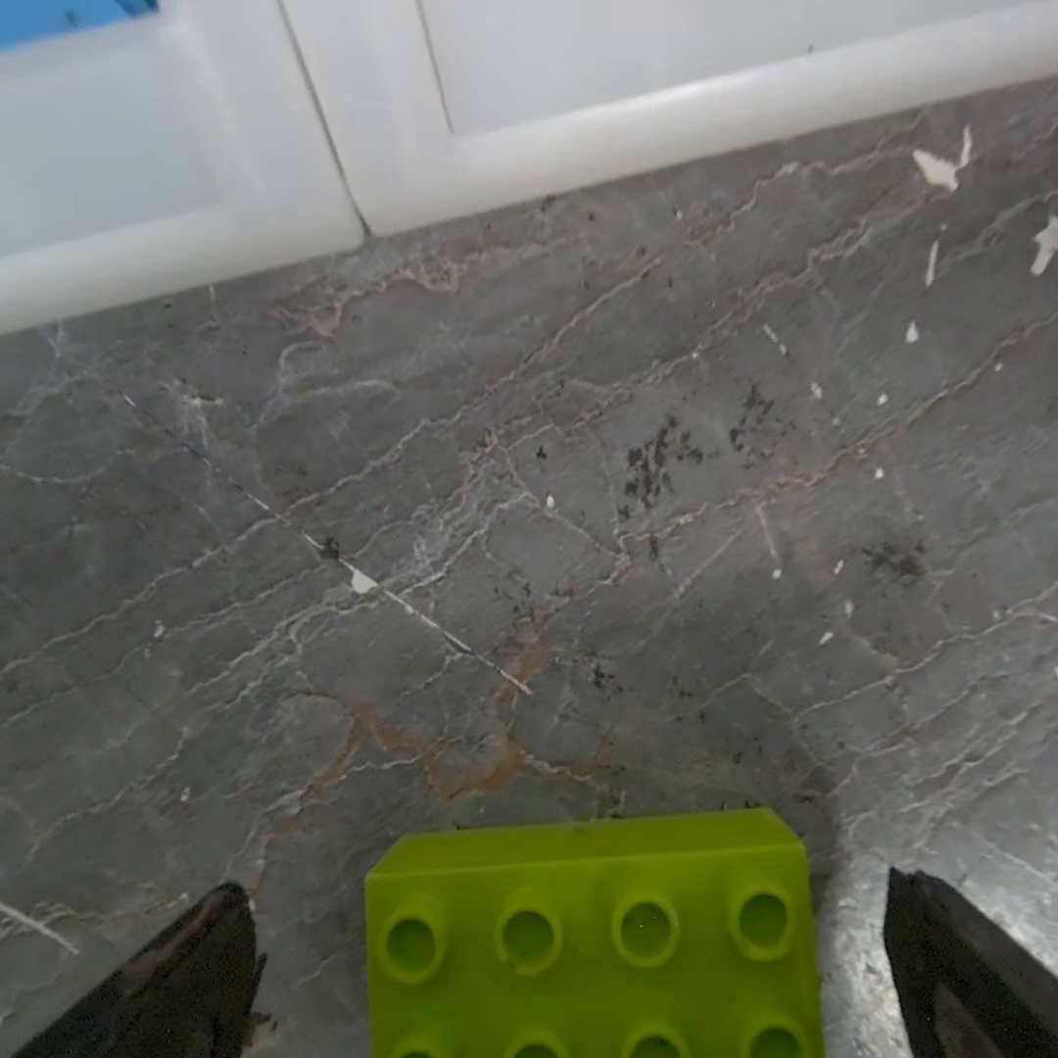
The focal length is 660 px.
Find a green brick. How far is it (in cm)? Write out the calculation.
Pixel: (590, 961)
Edge pixels: (369, 979), (815, 949)
Apparent size = √((815 - 369)² + (979 - 949)²) = 447 px
True size ≈ 6.4 cm
Depth = focal length · true size / apparent size = 660 · 6.4 / 447 = 9.4 cm
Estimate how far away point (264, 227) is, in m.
0.09
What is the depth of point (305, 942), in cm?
11.3
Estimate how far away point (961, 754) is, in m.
0.11
